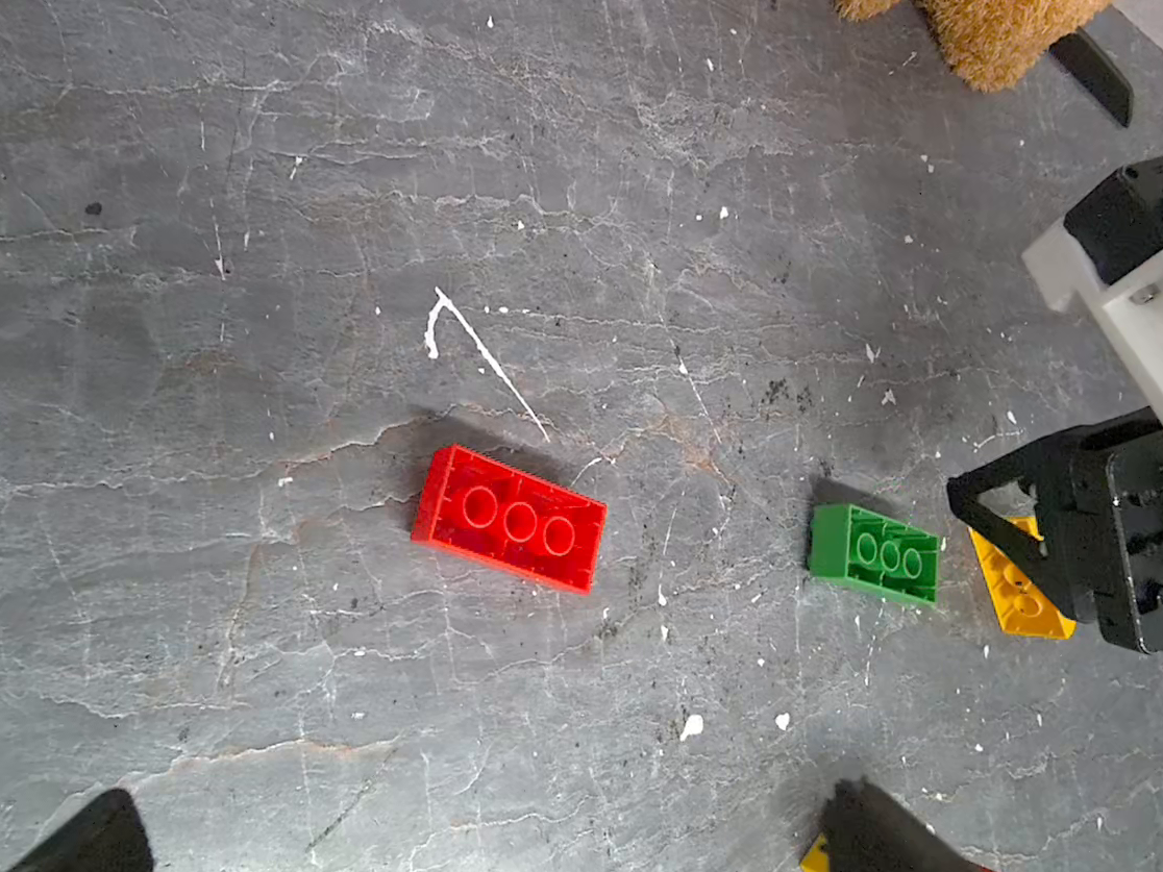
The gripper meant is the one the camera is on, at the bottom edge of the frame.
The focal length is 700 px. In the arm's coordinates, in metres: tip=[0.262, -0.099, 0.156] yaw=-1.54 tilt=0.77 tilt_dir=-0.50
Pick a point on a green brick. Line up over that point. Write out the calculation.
Green brick: pixel (871, 553)
Where the gripper would land: (292, 688)
Gap right in the picture ≈ 0.247 m
Gap up in the picture ≈ 0.040 m
Picture right, in the arm's axes = (cos(yaw), sin(yaw)) = (cos(-1.54), sin(-1.54)) = (0.031, -1.000)
Picture up, in the arm's axes = (-sin(yaw), cos(yaw)) = (1.000, 0.031)
Move = gap right · picture right + gap up · picture up = 0.247 · (0.031, -1.000) + 0.040 · (1.000, 0.031) = (0.048, -0.246) m
Target = tip + move = (0.262, -0.099) + (0.048, -0.246) = (0.310, -0.345) m
Distance to move = √(0.048² + (-0.246)²) = 0.251 m
Lined up before moving (within 0.02 m)? 0.251 ≥ 0.02, so no
